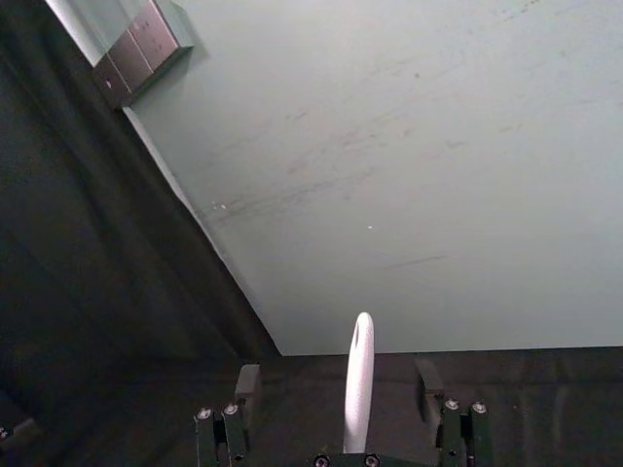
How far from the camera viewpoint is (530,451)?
10.54 inches

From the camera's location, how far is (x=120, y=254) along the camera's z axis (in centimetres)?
87.2

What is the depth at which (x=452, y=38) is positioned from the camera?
522mm

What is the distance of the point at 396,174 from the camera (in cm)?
65.3

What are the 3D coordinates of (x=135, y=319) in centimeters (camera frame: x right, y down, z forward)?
(-41.0, 20.0, 89.4)

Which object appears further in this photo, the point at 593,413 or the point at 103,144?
the point at 103,144

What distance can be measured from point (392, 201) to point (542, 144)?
0.796 feet

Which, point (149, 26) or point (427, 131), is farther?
point (149, 26)

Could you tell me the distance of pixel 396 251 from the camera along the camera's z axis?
0.73 m

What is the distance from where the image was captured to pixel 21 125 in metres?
0.77

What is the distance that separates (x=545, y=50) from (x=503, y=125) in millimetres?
103

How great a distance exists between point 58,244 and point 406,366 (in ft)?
2.51

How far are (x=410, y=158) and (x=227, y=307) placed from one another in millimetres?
589

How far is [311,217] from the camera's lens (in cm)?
77.9

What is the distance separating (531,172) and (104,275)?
86.2 centimetres

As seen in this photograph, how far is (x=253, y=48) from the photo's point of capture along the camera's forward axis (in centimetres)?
65.9

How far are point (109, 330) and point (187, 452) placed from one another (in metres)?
0.53

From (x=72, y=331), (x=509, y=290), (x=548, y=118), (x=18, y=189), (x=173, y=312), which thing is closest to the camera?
(x=548, y=118)

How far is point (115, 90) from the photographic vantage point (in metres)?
0.81

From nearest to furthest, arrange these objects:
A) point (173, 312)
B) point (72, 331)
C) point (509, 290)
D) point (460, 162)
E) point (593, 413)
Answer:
point (593, 413) → point (460, 162) → point (509, 290) → point (72, 331) → point (173, 312)

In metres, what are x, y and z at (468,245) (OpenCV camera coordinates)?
(0.270, 0.019, 0.654)

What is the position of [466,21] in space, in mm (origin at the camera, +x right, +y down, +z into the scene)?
(207, -284, 506)

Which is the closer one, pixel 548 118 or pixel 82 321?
pixel 548 118
